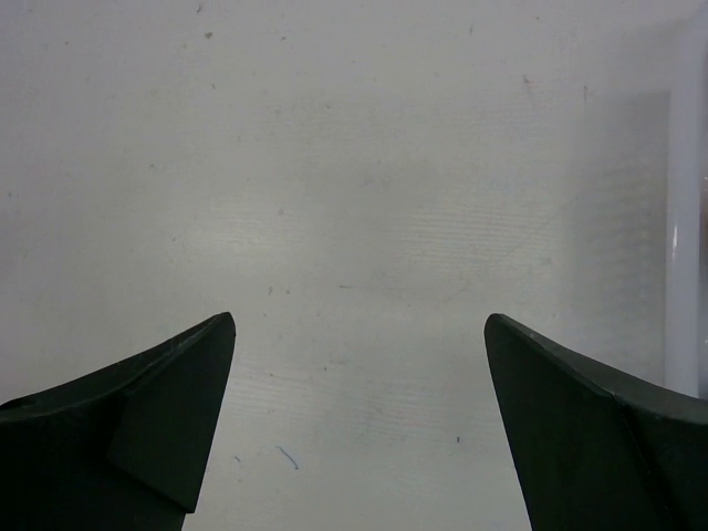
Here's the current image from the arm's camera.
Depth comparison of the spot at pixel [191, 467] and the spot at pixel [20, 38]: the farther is the spot at pixel [20, 38].
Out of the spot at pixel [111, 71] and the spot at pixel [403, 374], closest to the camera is the spot at pixel [403, 374].
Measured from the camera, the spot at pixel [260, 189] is 36 centimeters away.
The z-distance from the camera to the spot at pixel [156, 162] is 38 centimeters.
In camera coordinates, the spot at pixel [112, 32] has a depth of 40 centimeters.
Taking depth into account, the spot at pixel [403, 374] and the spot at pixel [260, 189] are 19 centimeters apart.
